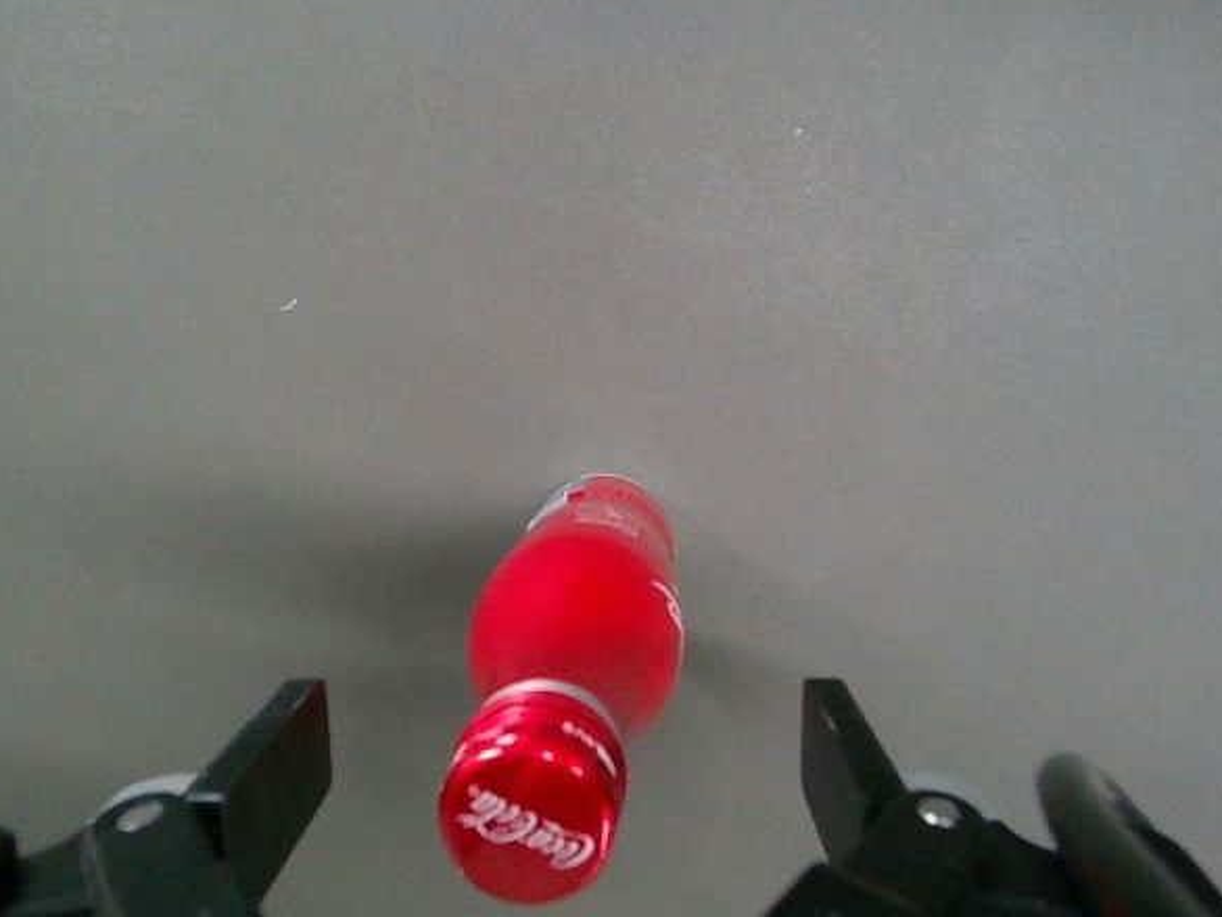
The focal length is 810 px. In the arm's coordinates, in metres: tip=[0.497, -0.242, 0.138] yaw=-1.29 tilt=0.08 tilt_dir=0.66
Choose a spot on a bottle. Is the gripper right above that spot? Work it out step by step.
Bottle: pixel (573, 625)
Going straight down, the gripper lands at: (556, 693)
Error right in the picture ~ 0.005 m
Error up in the picture ~ 0.016 m
Picture right, in the arm's axes = (cos(yaw), sin(yaw)) = (cos(-1.29), sin(-1.29)) = (0.277, -0.961)
Picture up, in the arm's axes = (-sin(yaw), cos(yaw)) = (0.961, 0.277)
Move = error right * picture right + error up * picture up = 0.005 * (0.277, -0.961) + 0.016 * (0.961, 0.277) = (0.017, 0.000) m
New position = tip + move = (0.497, -0.242) + (0.017, 0.000) = (0.514, -0.242) m
Length of the move = sqrt(0.017**2 + 0.000**2) = 0.017 m
Lined up (within 0.02 m)? 0.017 < 0.02, so yes
